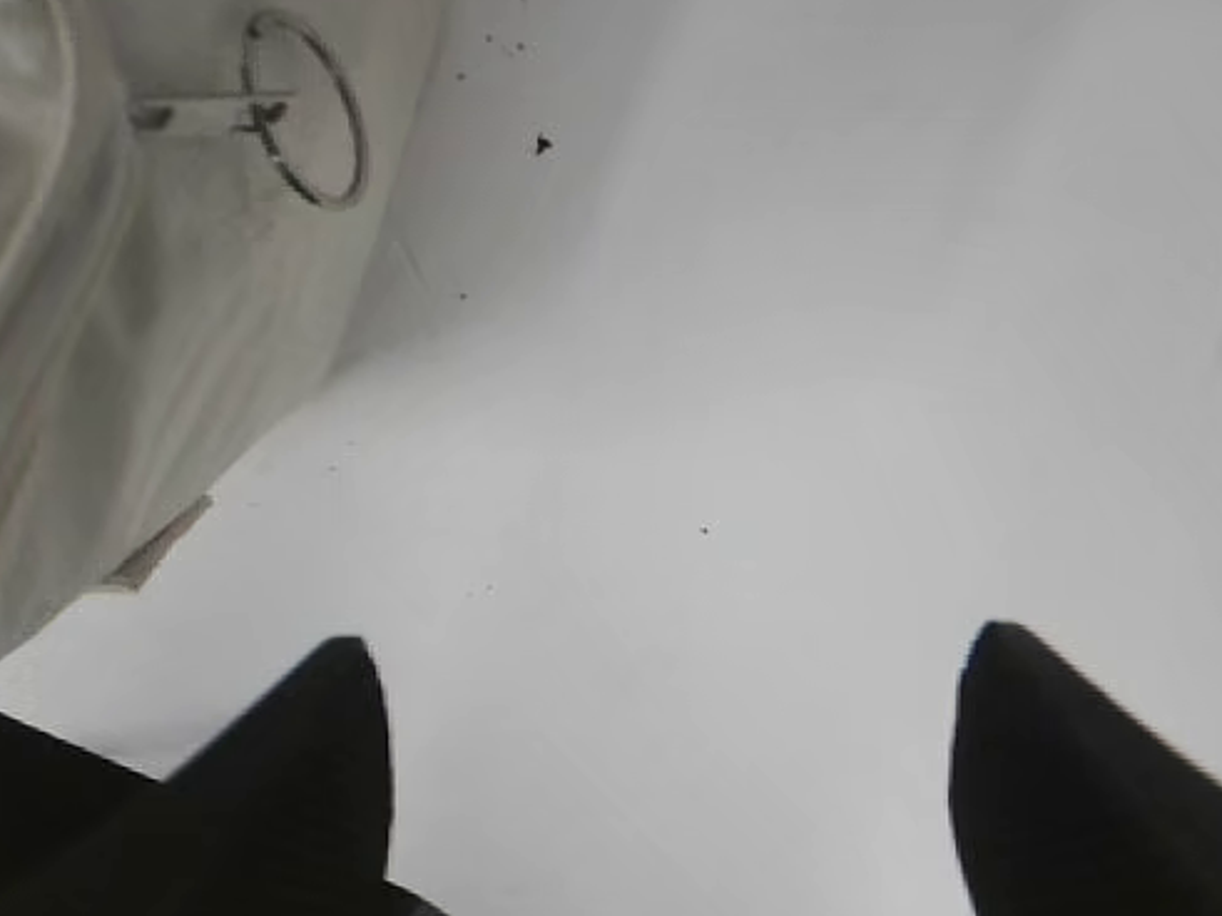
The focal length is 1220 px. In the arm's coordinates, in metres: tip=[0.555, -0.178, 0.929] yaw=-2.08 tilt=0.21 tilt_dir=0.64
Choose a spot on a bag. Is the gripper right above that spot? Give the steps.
Bag: pixel (158, 297)
Where the gripper would land: (791, 362)
Error right in the image ≈ -0.081 m
Error up in the image ≈ 0.030 m
Image right, in the arm's axes = (cos(yaw), sin(yaw)) = (cos(-2.08), sin(-2.08)) = (-0.487, -0.873)
Image up, in the arm's axes = (-sin(yaw), cos(yaw)) = (0.873, -0.487)
Move = error right · image right + error up · image up = -0.081 · (-0.487, -0.873) + 0.030 · (0.873, -0.487) = (0.066, 0.056) m
Goal = tip + move = (0.555, -0.178) + (0.066, 0.056) = (0.621, -0.122) m
Length of the move = √(0.066² + 0.056²) = 0.087 m
Lined up (within 0.02 m)? 0.087 ≥ 0.02, so no
